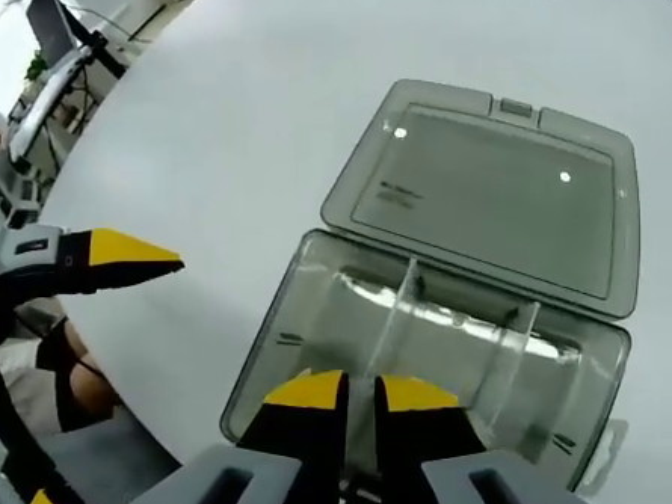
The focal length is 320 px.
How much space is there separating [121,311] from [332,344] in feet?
0.704

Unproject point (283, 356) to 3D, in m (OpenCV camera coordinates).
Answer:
(-0.029, 0.056, 0.164)

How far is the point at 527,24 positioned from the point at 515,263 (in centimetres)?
26.1

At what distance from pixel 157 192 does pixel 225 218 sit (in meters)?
0.110

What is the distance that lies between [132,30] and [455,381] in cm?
520.3

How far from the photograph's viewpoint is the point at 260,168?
244 mm

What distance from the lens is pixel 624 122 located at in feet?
0.504

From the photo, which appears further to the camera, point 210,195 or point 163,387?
point 210,195

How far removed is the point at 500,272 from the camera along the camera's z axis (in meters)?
0.132

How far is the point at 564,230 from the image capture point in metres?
0.133

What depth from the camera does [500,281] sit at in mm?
124

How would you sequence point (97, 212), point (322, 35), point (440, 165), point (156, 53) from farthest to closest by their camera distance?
point (156, 53), point (97, 212), point (322, 35), point (440, 165)

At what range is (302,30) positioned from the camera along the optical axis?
304mm

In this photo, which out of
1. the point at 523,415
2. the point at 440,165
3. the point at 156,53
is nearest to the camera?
the point at 523,415

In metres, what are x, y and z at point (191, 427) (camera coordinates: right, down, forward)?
(-0.108, 0.129, 0.191)

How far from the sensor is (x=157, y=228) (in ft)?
0.869

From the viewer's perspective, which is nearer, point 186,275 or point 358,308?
point 358,308

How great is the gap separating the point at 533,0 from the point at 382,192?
31.7cm

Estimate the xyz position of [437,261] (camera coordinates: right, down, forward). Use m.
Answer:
(0.044, 0.005, 0.135)

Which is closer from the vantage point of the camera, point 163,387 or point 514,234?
point 514,234

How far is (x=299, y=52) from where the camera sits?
0.288 m

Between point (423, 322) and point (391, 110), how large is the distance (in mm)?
130

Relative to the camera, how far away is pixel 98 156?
382 millimetres
